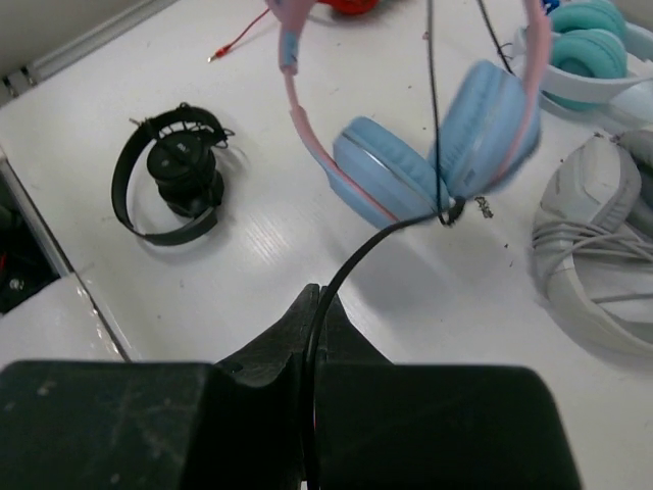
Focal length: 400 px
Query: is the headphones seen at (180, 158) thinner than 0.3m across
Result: Yes.
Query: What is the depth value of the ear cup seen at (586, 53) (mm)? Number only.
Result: 421
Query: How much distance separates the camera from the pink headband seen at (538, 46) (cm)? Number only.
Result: 24.4
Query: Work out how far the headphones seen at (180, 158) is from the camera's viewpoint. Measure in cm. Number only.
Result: 41.2
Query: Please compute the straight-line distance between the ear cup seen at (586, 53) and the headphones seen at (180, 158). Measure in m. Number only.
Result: 0.442
